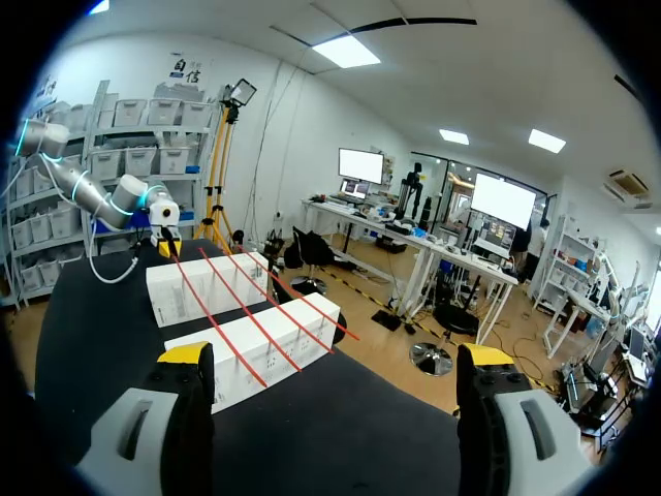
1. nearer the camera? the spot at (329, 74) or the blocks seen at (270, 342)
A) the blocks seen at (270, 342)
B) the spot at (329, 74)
A) the blocks seen at (270, 342)
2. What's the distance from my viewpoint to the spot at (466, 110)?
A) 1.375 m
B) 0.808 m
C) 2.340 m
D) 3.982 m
C) 2.340 m
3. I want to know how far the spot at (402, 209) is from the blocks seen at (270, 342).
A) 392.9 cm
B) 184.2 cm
A) 392.9 cm
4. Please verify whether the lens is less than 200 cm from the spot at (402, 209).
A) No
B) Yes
A) No
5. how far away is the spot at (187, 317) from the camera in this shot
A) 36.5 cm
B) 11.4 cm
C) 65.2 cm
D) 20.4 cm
A) 36.5 cm
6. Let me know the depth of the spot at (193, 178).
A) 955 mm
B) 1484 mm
B) 1484 mm
